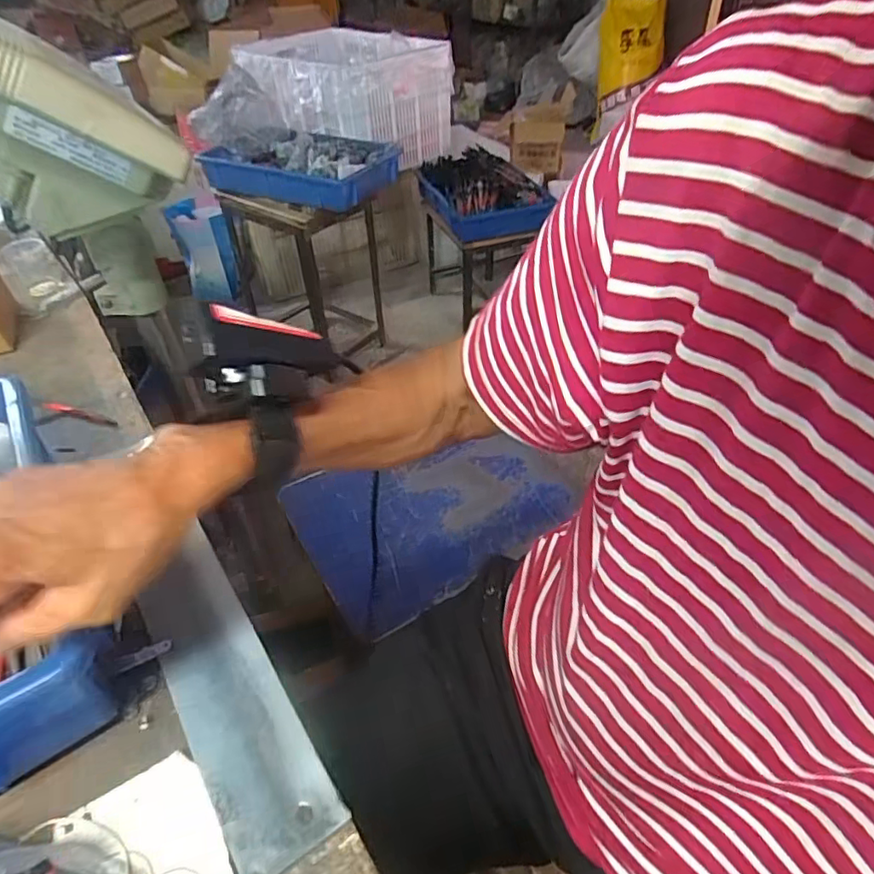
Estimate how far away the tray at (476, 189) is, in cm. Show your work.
Opposite edges: (421, 196), (551, 196)
Real size ≈ 36.4 cm
Apparent size = 551 − 421 = 130 px
Focal length ≈ 570 px
Distance from the camera = focal length × real size / apparent size = 570 × 36.4 / 130 = 159.6 cm
